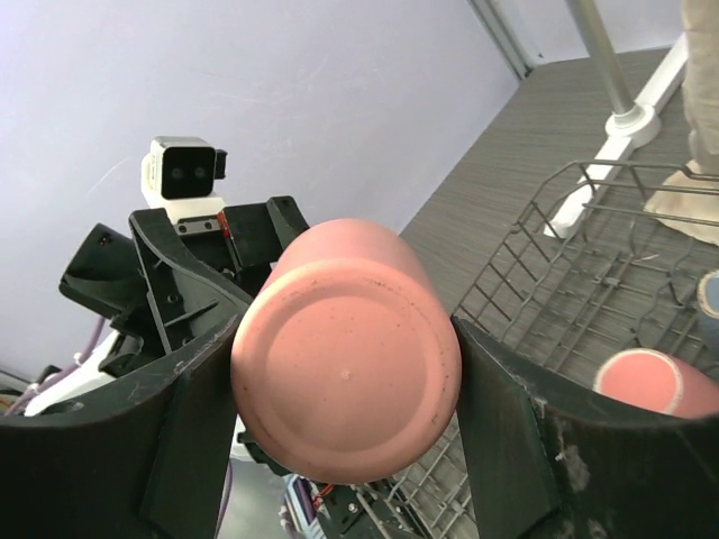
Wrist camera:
The point at (110, 78) is how far from the camera?
A) 28.9 centimetres
B) 63.1 centimetres
B
how far between the point at (455, 198) and the point at (110, 78)
A) 57.1 centimetres
B) 108.4 centimetres
A
From where the camera is, is the point at (455, 198) the more distant one compared to the point at (400, 501)?
A) No
B) Yes
B
Where along the depth axis is the point at (269, 26), counting from the camera?
A) 32.8 centimetres
B) 69.3 centimetres
B
If I'm looking through this camera, how far away is the point at (275, 277)?
A) 1.5 centimetres
B) 11.4 centimetres
C) 5.8 centimetres
D) 3.0 centimetres
B
Does the point at (691, 165) appear deeper in the image than the point at (217, 118)?
A) No
B) Yes
A
What is the true 3D distance from the point at (275, 277) to the point at (269, 26)?
A) 70.9 centimetres
B) 335.6 centimetres
C) 154.3 centimetres
A
